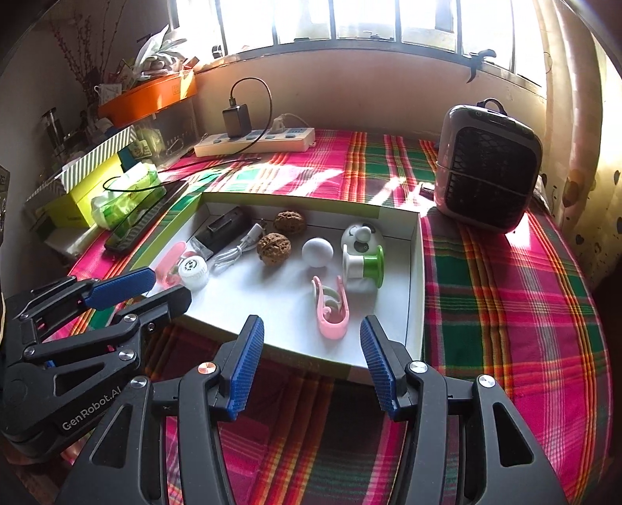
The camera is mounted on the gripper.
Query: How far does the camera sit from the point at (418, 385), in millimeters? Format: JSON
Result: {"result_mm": 66}
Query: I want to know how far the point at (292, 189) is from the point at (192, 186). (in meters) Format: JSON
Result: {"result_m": 0.180}
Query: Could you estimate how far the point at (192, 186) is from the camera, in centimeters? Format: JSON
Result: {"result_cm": 35.4}
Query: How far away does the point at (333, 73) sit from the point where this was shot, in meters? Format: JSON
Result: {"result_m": 0.421}
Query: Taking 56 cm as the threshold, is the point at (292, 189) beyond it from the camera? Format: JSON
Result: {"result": false}
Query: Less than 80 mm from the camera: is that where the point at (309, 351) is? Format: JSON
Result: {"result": false}
